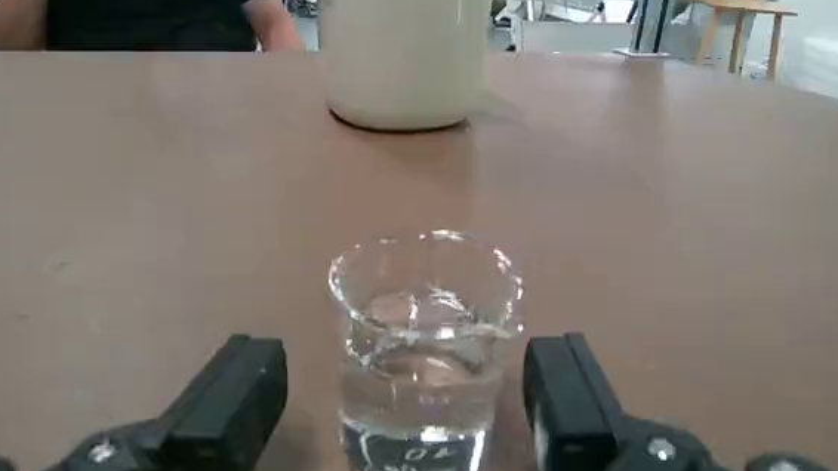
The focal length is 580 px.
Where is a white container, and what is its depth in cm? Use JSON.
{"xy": [403, 2], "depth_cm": 39.7}
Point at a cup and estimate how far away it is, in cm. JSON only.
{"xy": [400, 439], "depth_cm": 14.5}
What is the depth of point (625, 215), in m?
0.332
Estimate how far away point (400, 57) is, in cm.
41.4
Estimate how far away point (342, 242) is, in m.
0.280
